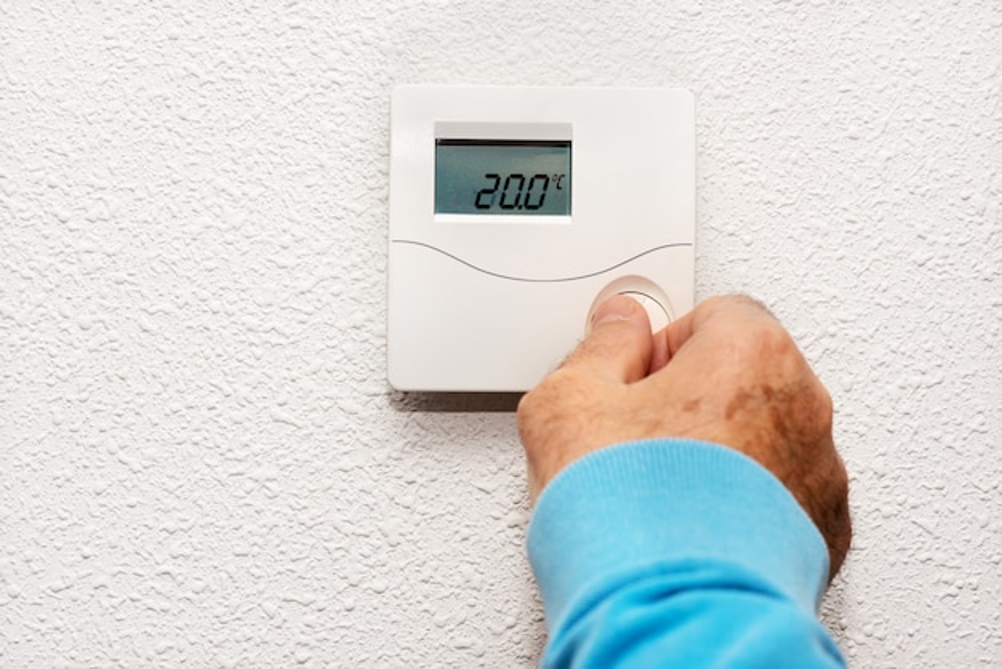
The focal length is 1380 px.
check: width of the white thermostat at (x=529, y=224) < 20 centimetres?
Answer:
yes
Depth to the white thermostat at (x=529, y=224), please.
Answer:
46.3 centimetres
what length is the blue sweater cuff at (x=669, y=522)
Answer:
7.6 centimetres
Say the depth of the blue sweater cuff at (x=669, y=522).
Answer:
36.4 centimetres
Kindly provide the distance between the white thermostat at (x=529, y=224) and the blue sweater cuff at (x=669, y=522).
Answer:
13.6 centimetres
